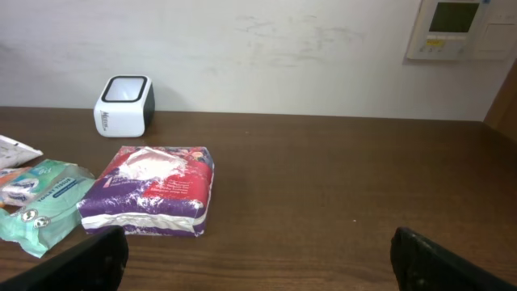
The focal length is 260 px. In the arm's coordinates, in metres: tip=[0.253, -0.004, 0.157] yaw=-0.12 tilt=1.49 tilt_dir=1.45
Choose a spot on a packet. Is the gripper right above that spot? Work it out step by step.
Packet: pixel (36, 226)
Where the gripper would land: below the image
Error right in the image ≈ -0.220 m
Error up in the image ≈ 0.123 m
Image right, in the arm's axes = (cos(yaw), sin(yaw)) = (cos(-0.12), sin(-0.12)) = (0.993, -0.120)
Image up, in the arm's axes = (-sin(yaw), cos(yaw)) = (0.120, 0.993)
Move = error right × image right + error up × image up = -0.220 × (0.993, -0.120) + 0.123 × (0.120, 0.993) = (-0.204, 0.149) m
Goal = tip + move = (0.253, -0.004) + (-0.204, 0.149) = (0.049, 0.145) m
Length of the move = √((-0.204)² + 0.149²) = 0.253 m
Lined up (within 0.02 m)? 0.253 ≥ 0.02, so no
